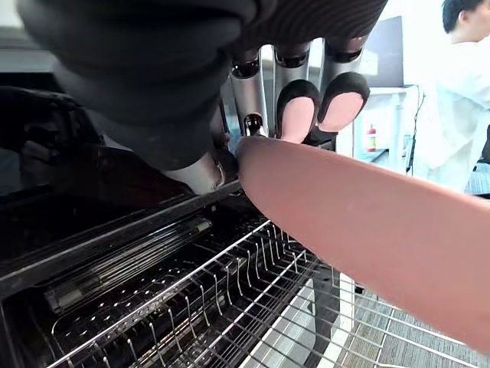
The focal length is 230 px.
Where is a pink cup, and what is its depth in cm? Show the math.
Position in the image: (367, 231)
Edge pixels: (349, 277), (404, 175)
Span in pixels = sqrt((404 - 349)^2 + (277 - 175)^2) = 116 px
Physical span ≈ 3.2 cm
Depth = focal length * physical span / span in pixels = 230 * 3.2 / 116 = 6.3 cm
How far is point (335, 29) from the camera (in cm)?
7.0
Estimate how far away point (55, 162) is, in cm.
17.0
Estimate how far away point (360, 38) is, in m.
0.088
